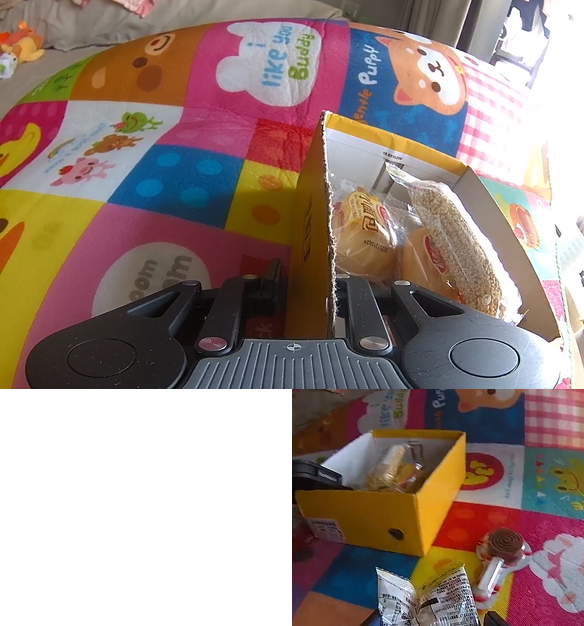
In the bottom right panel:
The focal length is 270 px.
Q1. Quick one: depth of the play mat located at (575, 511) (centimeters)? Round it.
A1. 34 cm

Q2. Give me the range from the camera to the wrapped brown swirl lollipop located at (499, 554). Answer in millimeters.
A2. 270 mm

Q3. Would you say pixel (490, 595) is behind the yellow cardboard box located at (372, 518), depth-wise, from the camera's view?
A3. no

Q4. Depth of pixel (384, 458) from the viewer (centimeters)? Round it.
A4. 31 cm

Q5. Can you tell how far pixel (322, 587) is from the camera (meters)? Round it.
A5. 0.26 m

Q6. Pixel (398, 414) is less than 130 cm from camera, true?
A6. yes

